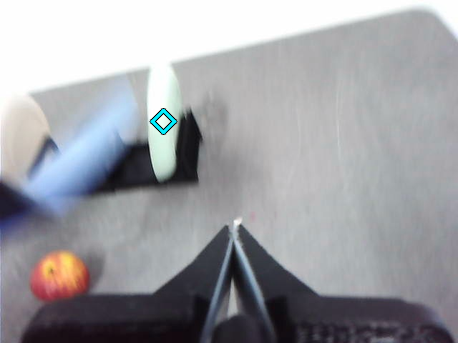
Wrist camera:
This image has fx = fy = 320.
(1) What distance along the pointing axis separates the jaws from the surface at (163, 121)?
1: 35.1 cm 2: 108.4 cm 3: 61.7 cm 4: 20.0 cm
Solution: 1: 35.1 cm
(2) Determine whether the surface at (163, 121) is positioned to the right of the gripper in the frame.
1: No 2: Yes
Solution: 1: No
